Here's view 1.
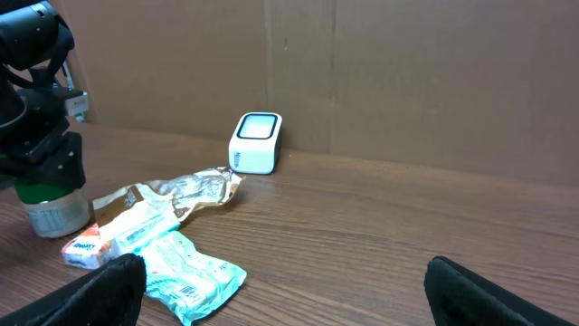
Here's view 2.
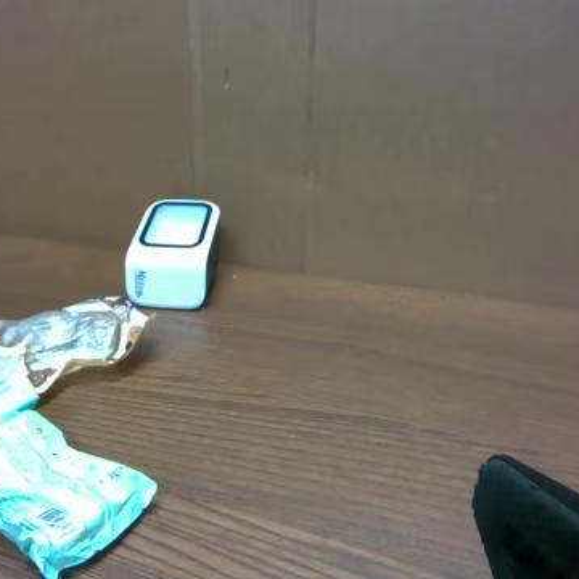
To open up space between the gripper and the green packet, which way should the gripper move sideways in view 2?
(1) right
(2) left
1
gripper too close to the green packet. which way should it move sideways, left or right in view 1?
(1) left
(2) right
2
